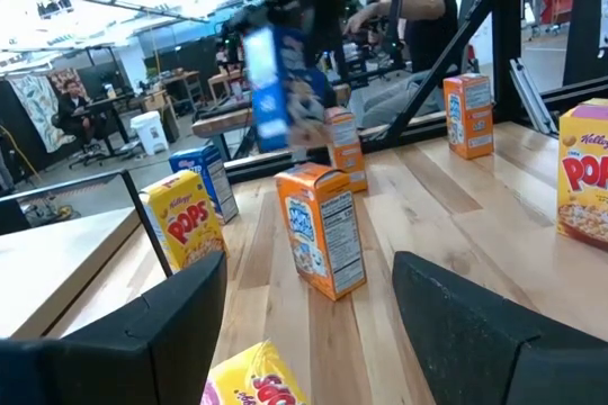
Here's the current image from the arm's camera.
Please find the distance between the yellow cereal box at pixel (598, 196) and the gripper's fingertips.
a) 848 millimeters b) 212 millimeters c) 336 millimeters d) 534 millimeters
c)

if the hand moves 100 millimeters straight ahead, does it still fall short of the orange box at pixel (313, 185)
a) No b) Yes
b)

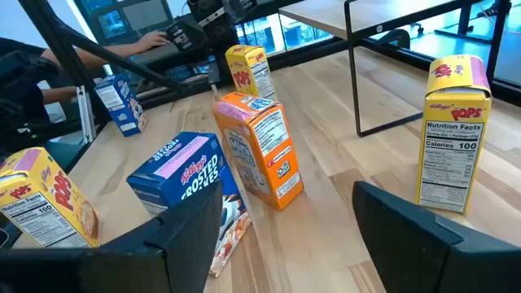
Please find the distance between the yellow cereal box at pixel (44, 203) and the gripper's fingertips.
a) 1243 millimeters b) 614 millimeters c) 303 millimeters d) 150 millimeters
c)

if the hand moves 100 millimeters straight ahead, does it still fall short of the orange box at pixel (250, 117)
a) Yes b) No
a)

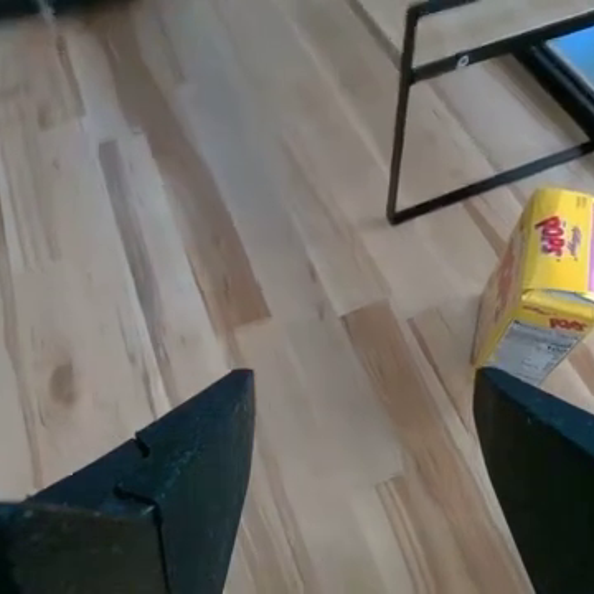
Please find the distance between the yellow cereal box at pixel (543, 296) and the gripper's fingertips.
a) 98 millimeters b) 181 millimeters c) 331 millimeters
b)

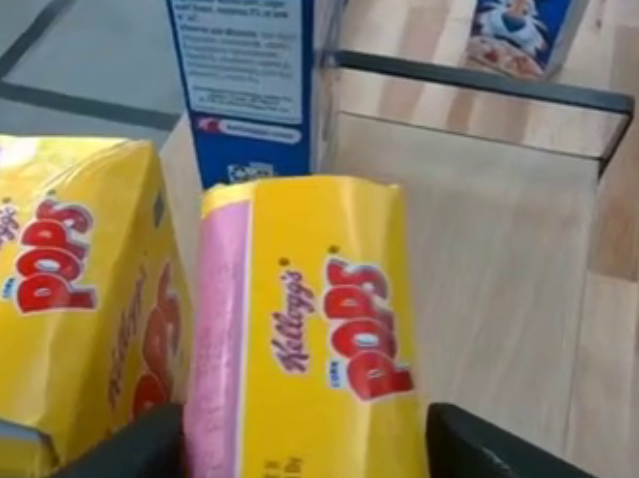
Please find the distance between the yellow cereal box at pixel (33, 349) and the gripper's fingertips.
a) 49 millimeters b) 387 millimeters c) 195 millimeters d) 98 millimeters
a)

